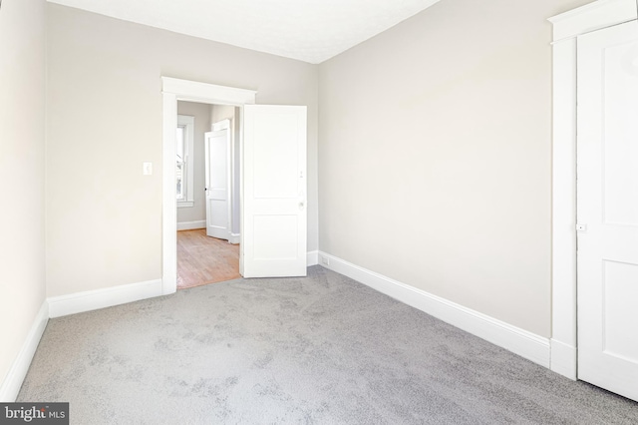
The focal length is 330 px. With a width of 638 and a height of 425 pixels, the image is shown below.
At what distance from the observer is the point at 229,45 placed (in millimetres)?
3797

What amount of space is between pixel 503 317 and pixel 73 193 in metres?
3.74

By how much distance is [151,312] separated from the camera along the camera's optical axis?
303cm

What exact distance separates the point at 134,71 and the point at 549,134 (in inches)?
141

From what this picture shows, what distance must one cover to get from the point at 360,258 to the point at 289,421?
2.37m

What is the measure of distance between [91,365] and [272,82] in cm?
340

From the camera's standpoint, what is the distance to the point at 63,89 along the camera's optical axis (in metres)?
2.94

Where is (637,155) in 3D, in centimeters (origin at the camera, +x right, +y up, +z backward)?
(172, 31, -180)

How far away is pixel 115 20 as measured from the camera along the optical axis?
10.3ft

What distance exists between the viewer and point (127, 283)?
3.31 m

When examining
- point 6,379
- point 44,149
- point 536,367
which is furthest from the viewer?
point 44,149

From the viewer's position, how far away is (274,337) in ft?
8.41

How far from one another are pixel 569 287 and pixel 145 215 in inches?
142

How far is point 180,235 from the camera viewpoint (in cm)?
688

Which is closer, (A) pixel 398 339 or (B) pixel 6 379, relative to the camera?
(B) pixel 6 379

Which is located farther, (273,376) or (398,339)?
(398,339)

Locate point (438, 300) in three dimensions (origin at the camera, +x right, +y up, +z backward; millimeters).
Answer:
(1049, -777, -2932)

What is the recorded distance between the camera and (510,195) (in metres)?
2.37

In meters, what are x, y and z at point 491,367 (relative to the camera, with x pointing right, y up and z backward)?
(1.12, -1.01, -2.16)

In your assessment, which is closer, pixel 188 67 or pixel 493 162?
pixel 493 162

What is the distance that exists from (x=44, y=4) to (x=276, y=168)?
2.50 meters

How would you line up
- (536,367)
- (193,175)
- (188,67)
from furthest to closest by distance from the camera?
(193,175) → (188,67) → (536,367)

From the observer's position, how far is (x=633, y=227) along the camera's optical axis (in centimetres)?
181
